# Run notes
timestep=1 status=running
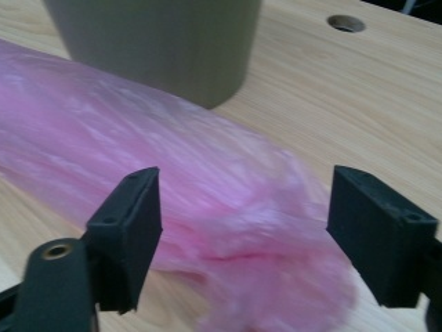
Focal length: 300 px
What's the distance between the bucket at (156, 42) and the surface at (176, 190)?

0.106 metres

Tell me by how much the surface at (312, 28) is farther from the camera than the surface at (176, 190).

Approximately 0.172 metres.

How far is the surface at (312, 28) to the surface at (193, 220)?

Around 0.309 metres.

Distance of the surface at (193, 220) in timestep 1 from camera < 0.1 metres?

no

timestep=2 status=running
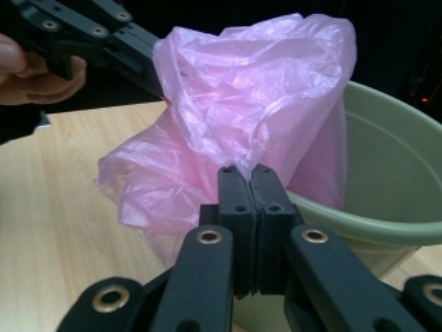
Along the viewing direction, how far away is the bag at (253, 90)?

Somewhere near 0.163 metres.

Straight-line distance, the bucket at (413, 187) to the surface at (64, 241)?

Roughly 0.366 metres in a straight line.

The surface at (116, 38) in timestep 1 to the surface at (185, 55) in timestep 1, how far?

0.051 metres or so.

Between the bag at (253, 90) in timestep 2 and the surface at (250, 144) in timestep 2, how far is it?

About 0.040 metres.

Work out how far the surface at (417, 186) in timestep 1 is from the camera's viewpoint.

About 0.221 metres.

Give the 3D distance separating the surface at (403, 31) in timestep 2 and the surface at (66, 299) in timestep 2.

That's roughly 1.597 metres.

